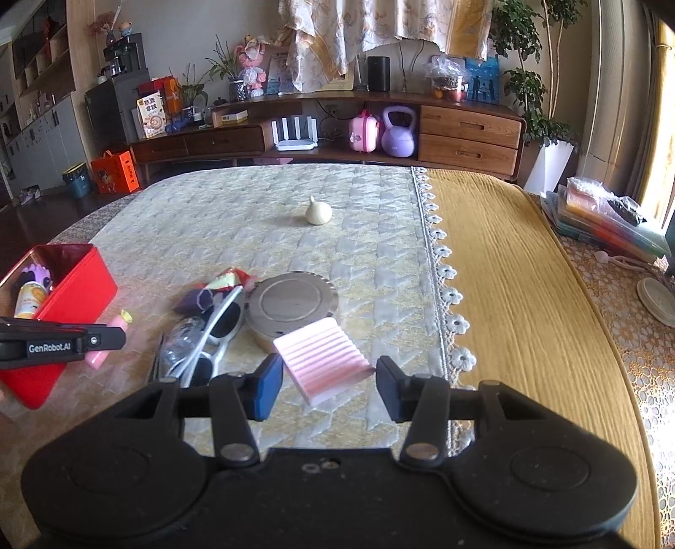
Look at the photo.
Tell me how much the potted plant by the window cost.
Can't tell from the photo.
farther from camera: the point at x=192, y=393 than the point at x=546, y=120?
no
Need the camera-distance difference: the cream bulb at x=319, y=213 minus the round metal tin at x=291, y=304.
about 12.4cm
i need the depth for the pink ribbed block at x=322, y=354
about 14.5cm
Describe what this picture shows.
A black gripper holds a pink ribbed block over a cloth-covered table with assorted small items, in a living room with a long wooden cabinet and plants in the background.
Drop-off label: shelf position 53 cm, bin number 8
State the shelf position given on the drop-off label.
The shelf position is 53 cm.
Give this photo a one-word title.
Tabletop
